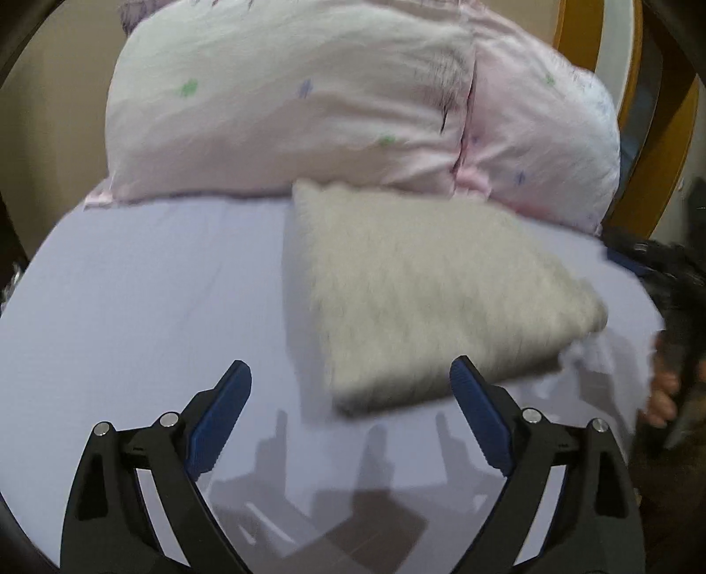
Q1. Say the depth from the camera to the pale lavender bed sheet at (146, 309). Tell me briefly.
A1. Maybe 17.1 centimeters.

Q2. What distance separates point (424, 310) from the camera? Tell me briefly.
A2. Looks like 15.5 centimeters.

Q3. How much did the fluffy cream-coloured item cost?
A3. Can't tell from the photo.

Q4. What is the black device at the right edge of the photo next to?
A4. A person's hand

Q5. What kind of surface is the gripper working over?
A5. It looks like a bed or similar flat surface covered with a pale lavender sheet.

